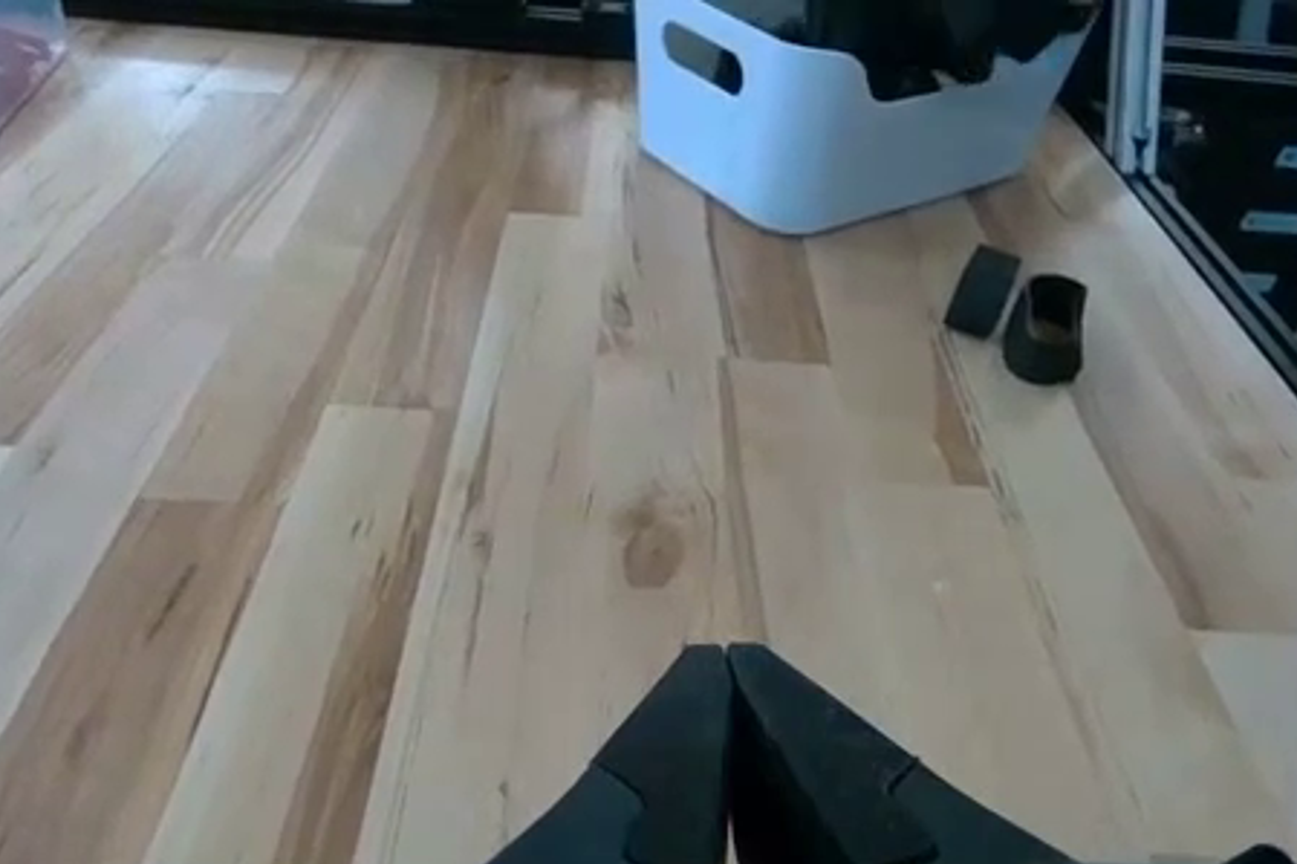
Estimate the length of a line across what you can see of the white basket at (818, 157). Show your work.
True size ≈ 19.5 cm
Edge pixels: (639, 107), (1033, 143)
Apparent size = √((1033 - 639)² + (143 - 107)²) = 396 px
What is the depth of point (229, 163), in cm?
42.9
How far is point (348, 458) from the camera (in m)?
0.293
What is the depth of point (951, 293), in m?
0.395
